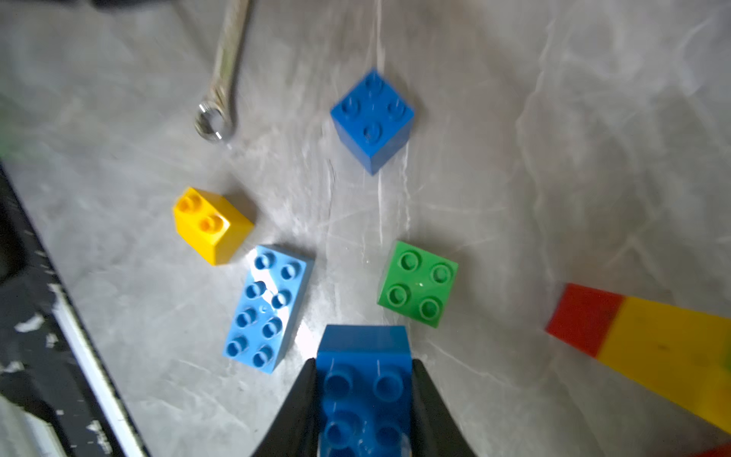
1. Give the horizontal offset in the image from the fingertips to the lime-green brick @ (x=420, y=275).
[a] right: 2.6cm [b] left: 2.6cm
[a]
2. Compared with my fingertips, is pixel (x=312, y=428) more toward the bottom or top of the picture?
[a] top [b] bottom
[b]
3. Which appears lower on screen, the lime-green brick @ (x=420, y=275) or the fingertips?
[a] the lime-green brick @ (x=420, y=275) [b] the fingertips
[b]
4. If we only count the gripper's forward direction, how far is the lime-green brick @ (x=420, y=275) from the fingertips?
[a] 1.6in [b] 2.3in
[a]
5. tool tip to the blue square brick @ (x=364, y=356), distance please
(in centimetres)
1.6cm
